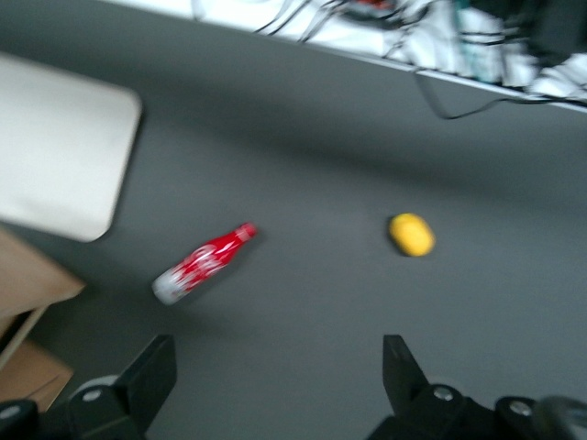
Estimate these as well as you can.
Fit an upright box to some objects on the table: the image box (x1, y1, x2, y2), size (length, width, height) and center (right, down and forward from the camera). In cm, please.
- red soda bottle: [152, 223, 257, 305]; [19.9, 5.0, 4.7]; [-14.8, 7.1, 61.1] cm
- yellow lemon: [389, 213, 436, 257]; [8.2, 7.3, 4.6]; [21.1, 2.3, 62.0] cm

